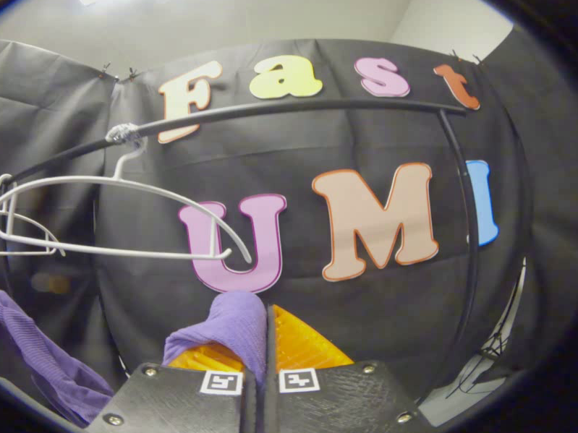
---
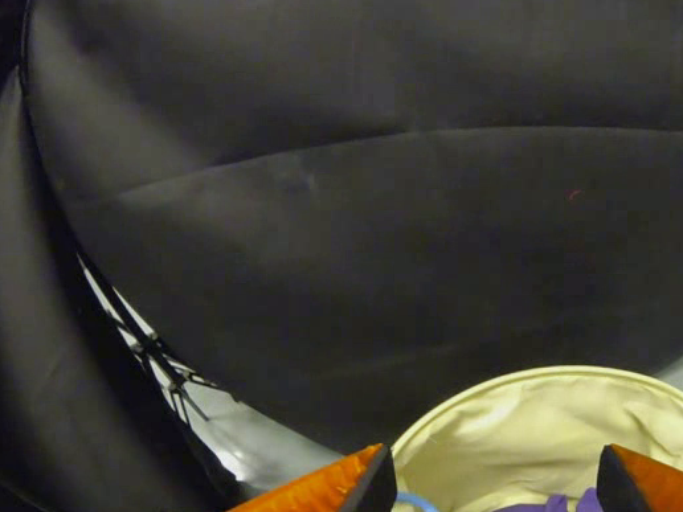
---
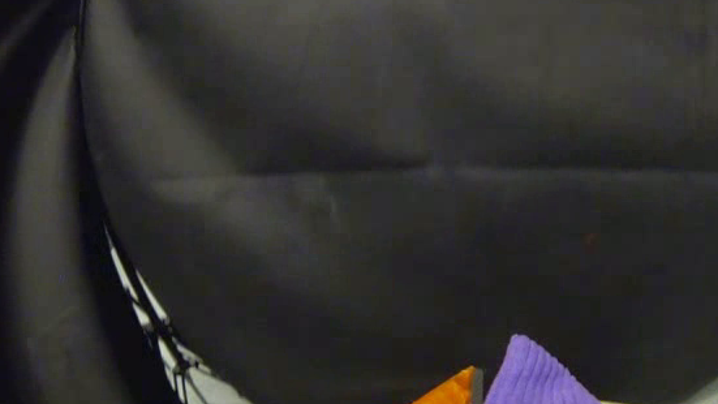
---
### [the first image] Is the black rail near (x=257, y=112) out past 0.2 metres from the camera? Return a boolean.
true

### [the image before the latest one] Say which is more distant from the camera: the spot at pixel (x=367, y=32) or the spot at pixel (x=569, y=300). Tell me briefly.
The spot at pixel (x=569, y=300) is farther.

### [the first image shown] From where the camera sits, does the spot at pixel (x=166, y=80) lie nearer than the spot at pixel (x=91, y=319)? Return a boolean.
false

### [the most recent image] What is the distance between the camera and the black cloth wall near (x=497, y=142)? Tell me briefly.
About 0.452 metres.

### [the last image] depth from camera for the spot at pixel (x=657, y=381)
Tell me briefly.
I'd estimate 0.577 metres.

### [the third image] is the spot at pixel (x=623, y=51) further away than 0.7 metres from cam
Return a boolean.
false

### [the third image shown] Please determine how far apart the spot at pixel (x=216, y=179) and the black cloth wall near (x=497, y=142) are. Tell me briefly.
Approximately 0.332 metres.

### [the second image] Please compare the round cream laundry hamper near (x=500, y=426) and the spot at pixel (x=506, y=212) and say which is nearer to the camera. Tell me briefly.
The round cream laundry hamper near (x=500, y=426).

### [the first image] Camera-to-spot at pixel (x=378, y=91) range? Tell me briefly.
It's roughly 0.640 metres from the lens.

